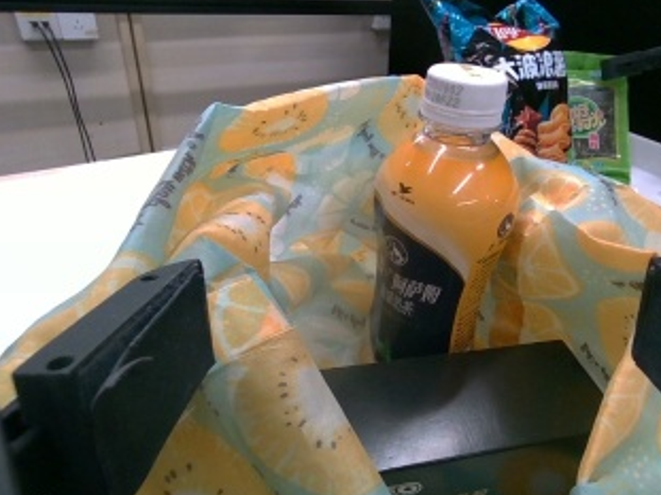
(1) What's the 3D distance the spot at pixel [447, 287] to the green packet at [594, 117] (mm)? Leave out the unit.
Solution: 441
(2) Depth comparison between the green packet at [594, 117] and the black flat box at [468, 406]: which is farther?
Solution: green packet
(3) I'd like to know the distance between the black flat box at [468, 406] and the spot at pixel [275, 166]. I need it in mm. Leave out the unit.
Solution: 138
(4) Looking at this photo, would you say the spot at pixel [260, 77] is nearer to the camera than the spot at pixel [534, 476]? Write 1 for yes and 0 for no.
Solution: 0
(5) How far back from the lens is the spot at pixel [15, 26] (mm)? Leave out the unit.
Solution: 1203
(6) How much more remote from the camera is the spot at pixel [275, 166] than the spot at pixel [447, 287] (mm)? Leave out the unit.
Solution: 37
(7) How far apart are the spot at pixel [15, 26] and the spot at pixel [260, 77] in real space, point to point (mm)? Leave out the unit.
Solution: 694
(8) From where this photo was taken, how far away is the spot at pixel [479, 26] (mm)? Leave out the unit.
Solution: 384
